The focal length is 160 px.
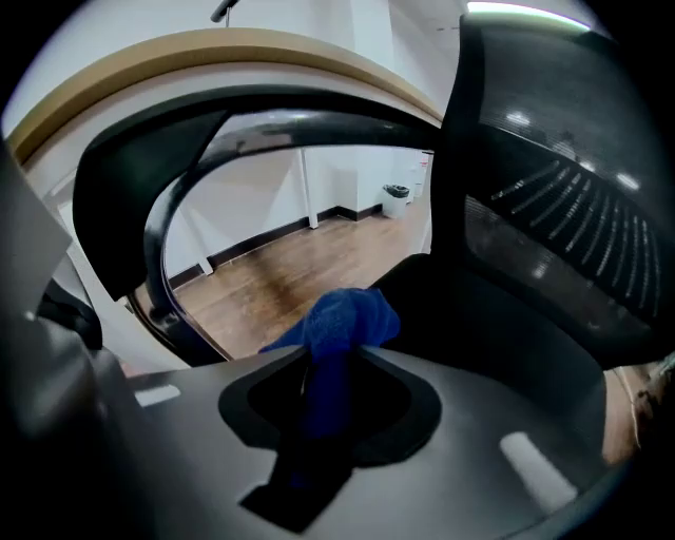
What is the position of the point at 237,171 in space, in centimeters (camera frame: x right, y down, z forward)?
(-62.5, -62.3, 83.1)

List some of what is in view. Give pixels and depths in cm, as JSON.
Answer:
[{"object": "seat", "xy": [476, 315], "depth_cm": 17.5}, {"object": "cloth", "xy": [343, 323], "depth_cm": 10.5}]

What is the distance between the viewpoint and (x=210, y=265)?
0.972 m

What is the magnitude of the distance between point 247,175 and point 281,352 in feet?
3.845

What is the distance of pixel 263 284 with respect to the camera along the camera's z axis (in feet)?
2.922

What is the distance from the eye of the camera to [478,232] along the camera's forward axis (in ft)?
0.605

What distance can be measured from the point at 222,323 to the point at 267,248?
2.165 ft

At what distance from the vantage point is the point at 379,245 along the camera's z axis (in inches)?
46.13

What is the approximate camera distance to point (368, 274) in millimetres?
930

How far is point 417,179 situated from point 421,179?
14.5cm

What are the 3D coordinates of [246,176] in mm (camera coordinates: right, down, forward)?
(-589, -607, 883)

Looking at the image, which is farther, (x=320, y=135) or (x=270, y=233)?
(x=270, y=233)

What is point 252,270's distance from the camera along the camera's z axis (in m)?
0.986

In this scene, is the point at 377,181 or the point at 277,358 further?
the point at 377,181

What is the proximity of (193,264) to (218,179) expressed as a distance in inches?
23.14

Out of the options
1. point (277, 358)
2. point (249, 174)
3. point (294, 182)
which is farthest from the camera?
point (294, 182)

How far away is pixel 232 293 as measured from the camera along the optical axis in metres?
0.832

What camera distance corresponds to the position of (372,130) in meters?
0.102
